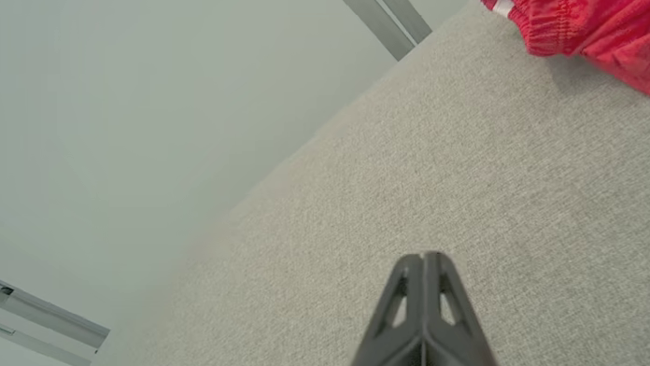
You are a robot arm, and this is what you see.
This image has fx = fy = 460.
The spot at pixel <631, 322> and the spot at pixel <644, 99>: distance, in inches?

4.1 inches

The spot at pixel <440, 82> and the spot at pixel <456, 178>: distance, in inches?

4.6 inches

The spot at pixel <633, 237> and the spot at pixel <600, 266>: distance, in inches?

0.7 inches

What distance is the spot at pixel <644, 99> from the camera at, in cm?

18.9 centimeters

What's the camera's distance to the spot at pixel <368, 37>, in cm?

76.7 centimeters

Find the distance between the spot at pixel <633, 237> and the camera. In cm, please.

15.8 centimeters

